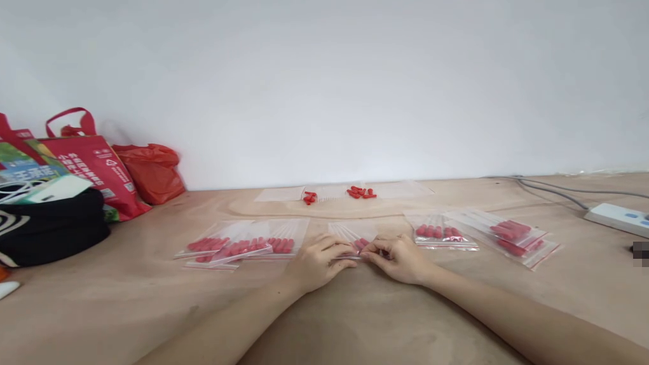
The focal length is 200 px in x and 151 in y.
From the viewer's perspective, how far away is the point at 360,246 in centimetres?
36.4

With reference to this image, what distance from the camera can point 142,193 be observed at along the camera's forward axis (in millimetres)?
594

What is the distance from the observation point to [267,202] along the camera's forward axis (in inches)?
22.61

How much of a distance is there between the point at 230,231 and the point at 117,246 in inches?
9.52

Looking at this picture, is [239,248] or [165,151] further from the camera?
[165,151]

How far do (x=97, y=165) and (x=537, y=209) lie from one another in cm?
103.9

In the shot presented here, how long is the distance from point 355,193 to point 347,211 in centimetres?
10.1

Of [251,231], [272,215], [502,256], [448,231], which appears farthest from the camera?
[272,215]

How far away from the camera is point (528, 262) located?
29.2cm

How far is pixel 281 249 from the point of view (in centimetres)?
36.3

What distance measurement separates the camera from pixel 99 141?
0.503 m

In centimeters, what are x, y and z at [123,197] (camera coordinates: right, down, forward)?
(-51.8, 5.3, 53.3)

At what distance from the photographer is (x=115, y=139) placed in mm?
651

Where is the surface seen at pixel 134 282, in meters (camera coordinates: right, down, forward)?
(-0.315, 0.221, 0.335)

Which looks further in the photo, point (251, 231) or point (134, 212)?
point (134, 212)

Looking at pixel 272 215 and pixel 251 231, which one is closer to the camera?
pixel 251 231

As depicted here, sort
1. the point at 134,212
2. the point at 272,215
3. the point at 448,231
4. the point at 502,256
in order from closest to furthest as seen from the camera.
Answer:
the point at 502,256
the point at 448,231
the point at 272,215
the point at 134,212

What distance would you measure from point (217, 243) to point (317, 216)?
8.38 inches

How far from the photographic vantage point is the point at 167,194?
2.153ft

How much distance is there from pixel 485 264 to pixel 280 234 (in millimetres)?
359

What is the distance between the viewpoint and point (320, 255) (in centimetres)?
27.3

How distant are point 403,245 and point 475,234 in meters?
0.184

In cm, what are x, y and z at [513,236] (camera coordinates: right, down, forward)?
(32.4, 12.4, 33.0)
